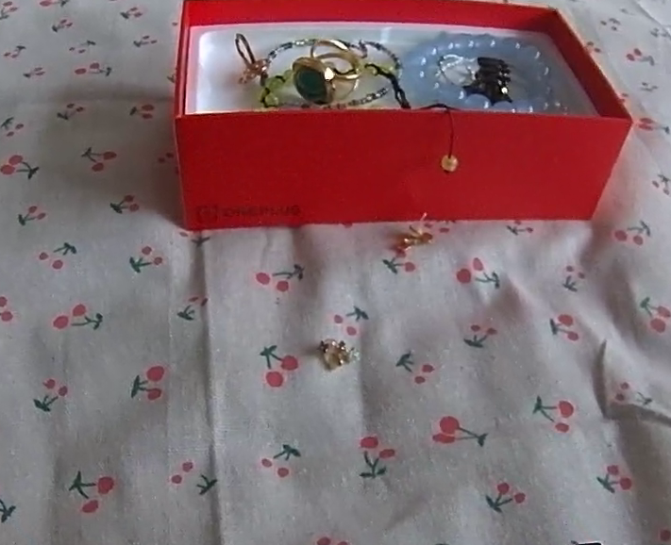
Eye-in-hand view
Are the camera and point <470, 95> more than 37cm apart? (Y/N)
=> N
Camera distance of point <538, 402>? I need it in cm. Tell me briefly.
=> 23.4cm.
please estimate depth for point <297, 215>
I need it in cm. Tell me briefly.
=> 28.2cm, roughly.
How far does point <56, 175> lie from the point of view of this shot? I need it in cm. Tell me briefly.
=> Roughly 28.5cm.
